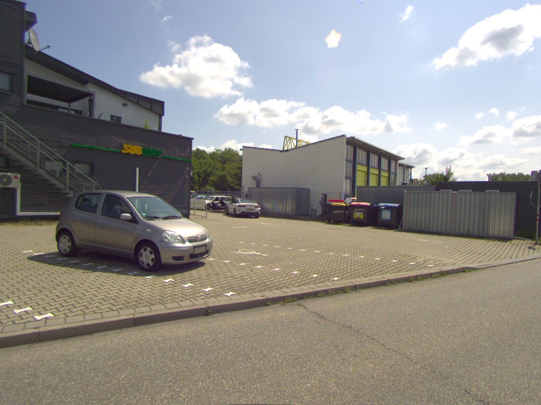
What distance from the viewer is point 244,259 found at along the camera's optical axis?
7702mm

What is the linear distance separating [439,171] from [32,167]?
5217cm

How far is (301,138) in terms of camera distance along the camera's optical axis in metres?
32.5

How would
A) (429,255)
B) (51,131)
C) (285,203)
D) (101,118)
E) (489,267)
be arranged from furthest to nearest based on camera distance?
1. (285,203)
2. (101,118)
3. (51,131)
4. (429,255)
5. (489,267)

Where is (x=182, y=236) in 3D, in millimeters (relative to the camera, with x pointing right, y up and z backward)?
(-1755, -658, -6581)

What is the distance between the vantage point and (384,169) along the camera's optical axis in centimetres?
3596

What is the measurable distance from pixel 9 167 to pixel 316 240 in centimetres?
1266

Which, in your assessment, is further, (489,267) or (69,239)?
(489,267)

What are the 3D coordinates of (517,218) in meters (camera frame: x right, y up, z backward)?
(13.30, -0.83, -18.40)

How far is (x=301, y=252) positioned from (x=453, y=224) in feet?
40.9

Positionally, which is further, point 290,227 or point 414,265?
point 290,227

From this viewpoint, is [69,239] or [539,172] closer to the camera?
[69,239]

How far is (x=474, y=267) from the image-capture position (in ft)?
29.0

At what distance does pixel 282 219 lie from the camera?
2129 cm

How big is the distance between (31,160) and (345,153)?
21805mm

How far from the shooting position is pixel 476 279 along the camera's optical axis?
7.25 metres

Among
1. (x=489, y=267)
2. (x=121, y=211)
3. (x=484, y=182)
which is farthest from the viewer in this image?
(x=484, y=182)

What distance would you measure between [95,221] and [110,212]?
594mm

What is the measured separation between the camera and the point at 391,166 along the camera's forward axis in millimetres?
38307

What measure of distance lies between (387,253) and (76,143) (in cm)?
1421

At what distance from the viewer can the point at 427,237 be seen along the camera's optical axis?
14779mm

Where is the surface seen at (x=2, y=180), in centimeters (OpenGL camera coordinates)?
(-1055, 85, -1277)

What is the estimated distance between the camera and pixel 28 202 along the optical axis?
13802 millimetres
